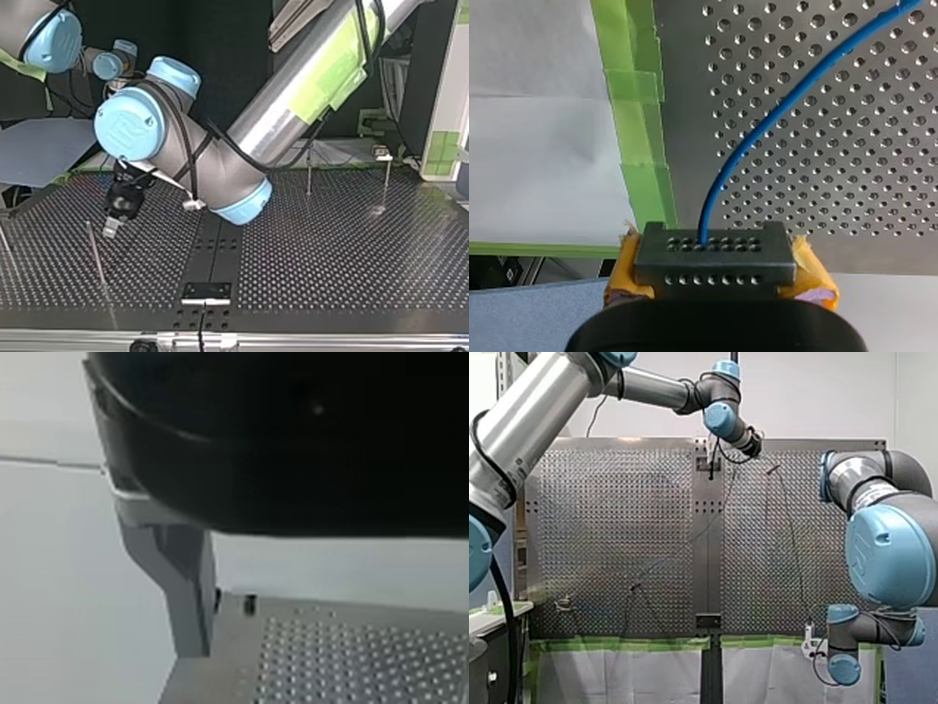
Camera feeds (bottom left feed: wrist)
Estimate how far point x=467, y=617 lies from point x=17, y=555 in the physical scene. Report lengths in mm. 736 mm
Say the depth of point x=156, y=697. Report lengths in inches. 49.8 in
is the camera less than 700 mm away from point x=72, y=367 No
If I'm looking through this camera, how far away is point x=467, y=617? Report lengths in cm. 70.8 cm
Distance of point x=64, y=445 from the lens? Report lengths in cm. 120.1 cm
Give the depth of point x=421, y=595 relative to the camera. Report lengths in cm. 118.2 cm
